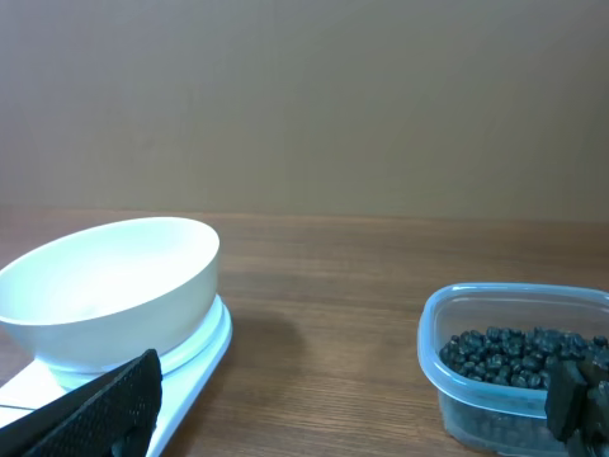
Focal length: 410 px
State the lateral offset of the white bowl at x=104, y=296 with respect to the gripper tips.
Answer: 24.6 centimeters left, approximately.
Which gripper-frame move puts the fingers right at the scale at x=39, y=385?
Answer: 25.2 centimeters left, 17.3 centimeters down and 16.5 centimeters forward in the hand's frame.
